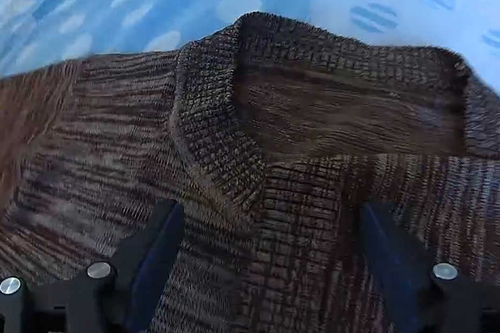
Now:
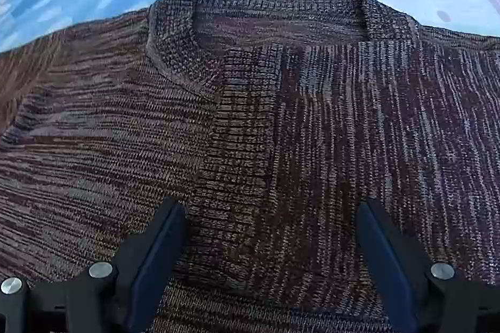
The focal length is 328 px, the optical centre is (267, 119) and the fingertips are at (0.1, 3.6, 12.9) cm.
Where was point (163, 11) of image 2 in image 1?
[195, 62]
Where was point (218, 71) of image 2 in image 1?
[260, 183]
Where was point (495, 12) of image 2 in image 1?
out of view
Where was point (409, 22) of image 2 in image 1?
out of view
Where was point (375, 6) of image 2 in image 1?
[478, 94]
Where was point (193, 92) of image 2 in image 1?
[225, 217]
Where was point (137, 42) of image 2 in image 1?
[159, 107]
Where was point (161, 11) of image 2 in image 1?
[192, 63]
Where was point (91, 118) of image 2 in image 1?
[98, 224]
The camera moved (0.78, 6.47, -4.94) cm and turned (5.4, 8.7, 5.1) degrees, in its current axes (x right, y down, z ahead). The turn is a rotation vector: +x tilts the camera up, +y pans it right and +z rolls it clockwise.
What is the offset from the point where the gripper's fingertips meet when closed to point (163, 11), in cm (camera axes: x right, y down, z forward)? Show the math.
Match in image 1: (195, 62)
Lens distortion: too large to triangulate
Depth by eye ≈ 20.8 cm
Right of the camera ≈ -7.1 cm
Down from the camera ≈ -7.4 cm
Offset = (right, down, depth) − fingertips = (-7.1, -7.4, 20.8) − (0.1, 3.6, 12.9) = (-7.2, -11.0, 7.9) cm
Between the fingers? no
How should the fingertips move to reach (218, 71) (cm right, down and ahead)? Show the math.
Match in image 1: (260, 183)
Lens distortion: small
With the camera's turn undone = (260, 183) rotated by (-5.4, -8.7, -5.1) degrees = (216, 220)
Disparity in y = 220 − 71 = 149 px
Pixels from centre = 220 − 119 = 101 px
Depth = (focal length × move down − pixels from centre × move ahead) ÷ disparity = (328 × 6.47 − 101 × (-4.94)) ÷ 149 = (2122.16 − (-498.94)) ÷ 149 = 2621.1 ÷ 149 = 17.6 cm
Right of the camera = (x − centre x) × depth ÷ focal length = (218 − 267) × 17.6 ÷ 328 = -2.6 cm
Down from the camera = (y − centre y) × depth ÷ focal length = (71 − 119) × 17.6 ÷ 328 = -2.6 cm
Offset = (right, down, depth) − fingertips = (-2.6, -2.6, 17.6) − (0.1, 3.6, 12.9) = (-2.7, -6.2, 4.7) cm
Between the fingers? no
